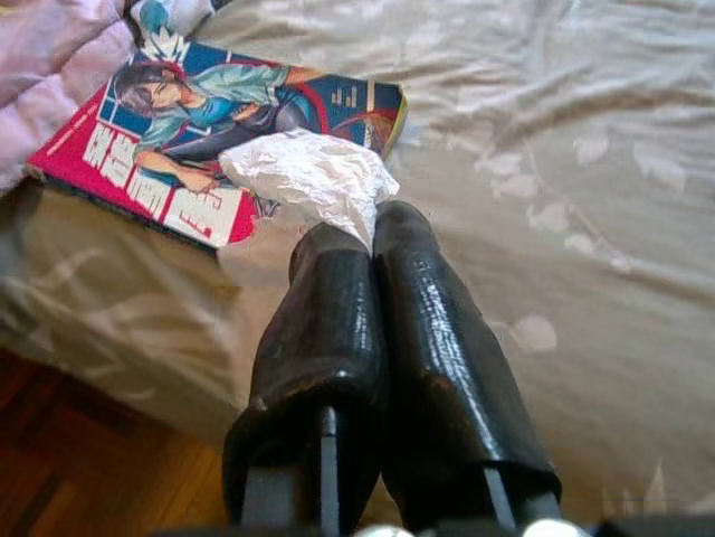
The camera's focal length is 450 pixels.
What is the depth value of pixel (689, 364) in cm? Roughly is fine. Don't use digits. Twenty-two centimetres.
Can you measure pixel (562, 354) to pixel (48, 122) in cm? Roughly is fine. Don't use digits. Thirty-four centimetres.
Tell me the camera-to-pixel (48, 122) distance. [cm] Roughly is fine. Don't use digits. Twenty-nine centimetres.
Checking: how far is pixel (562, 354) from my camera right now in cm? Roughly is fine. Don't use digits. Twenty-three centimetres.
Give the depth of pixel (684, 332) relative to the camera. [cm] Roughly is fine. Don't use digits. Twenty-three centimetres.
